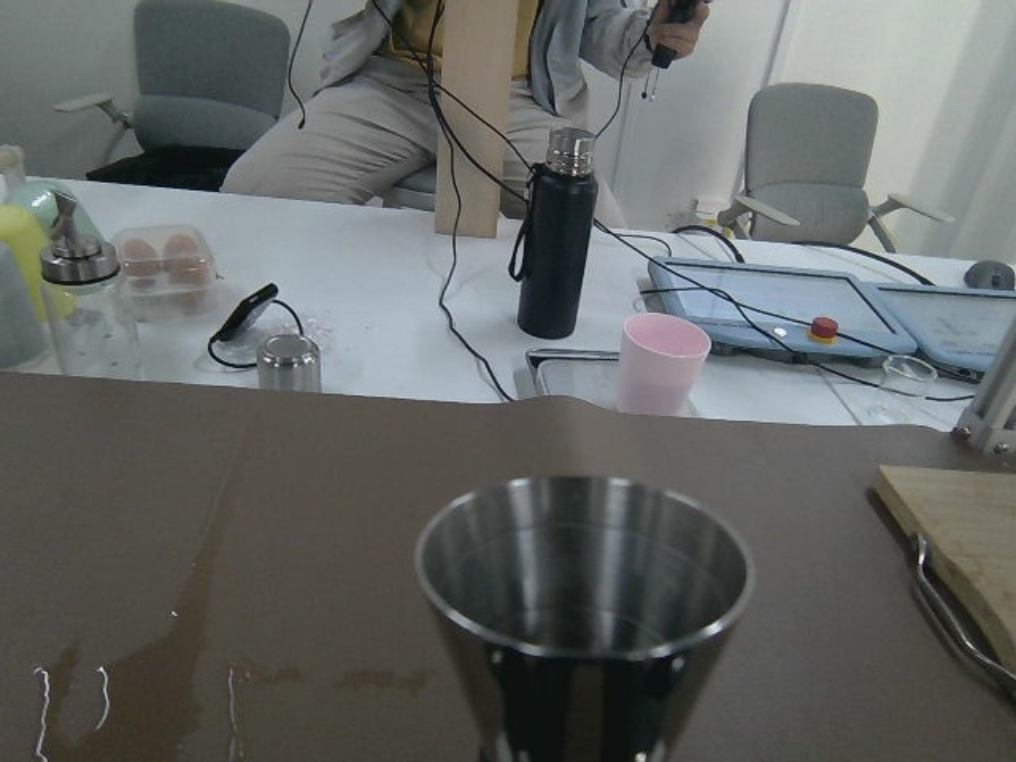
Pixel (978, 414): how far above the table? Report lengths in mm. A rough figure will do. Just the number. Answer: 25
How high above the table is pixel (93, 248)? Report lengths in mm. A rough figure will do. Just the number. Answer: 64
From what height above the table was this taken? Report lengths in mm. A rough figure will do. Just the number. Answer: 312
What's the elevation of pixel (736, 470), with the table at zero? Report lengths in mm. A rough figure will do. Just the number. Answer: 0
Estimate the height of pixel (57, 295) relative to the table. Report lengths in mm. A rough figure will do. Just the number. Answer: 34
